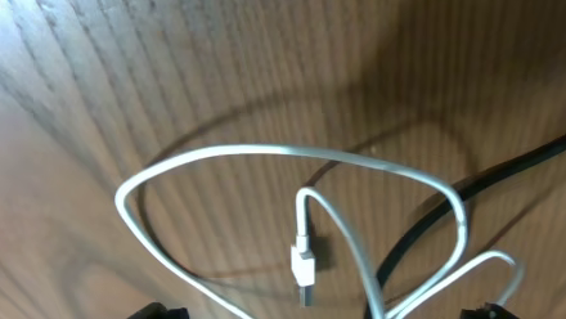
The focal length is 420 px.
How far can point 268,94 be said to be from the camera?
0.436 ft

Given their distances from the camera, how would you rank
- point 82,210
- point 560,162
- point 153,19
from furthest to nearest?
point 82,210 > point 560,162 > point 153,19

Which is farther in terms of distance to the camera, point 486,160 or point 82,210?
point 82,210

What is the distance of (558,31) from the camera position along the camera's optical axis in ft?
0.367

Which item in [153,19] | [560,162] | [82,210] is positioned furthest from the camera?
[82,210]

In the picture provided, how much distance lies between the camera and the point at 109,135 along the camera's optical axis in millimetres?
148

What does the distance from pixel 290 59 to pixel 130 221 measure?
9.8 cm

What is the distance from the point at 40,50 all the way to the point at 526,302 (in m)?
0.236

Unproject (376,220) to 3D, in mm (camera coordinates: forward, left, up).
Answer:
(168, -38, -25)

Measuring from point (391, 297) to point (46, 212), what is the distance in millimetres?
160

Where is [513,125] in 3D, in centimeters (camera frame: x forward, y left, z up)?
(13.3, -7.7, 1.2)

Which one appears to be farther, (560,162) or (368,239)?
(368,239)

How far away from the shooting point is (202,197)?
165 millimetres

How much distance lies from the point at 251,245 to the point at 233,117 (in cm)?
6.7

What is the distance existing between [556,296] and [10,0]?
0.253 metres

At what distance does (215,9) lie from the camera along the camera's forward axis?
11.7 centimetres

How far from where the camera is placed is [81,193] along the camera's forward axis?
0.551ft

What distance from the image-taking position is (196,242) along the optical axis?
184 mm

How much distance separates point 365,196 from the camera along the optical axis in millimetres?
159

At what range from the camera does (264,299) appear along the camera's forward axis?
0.212 meters

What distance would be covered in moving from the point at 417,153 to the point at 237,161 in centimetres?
6.4

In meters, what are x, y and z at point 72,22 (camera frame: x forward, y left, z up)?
(0.122, 0.057, 0.037)
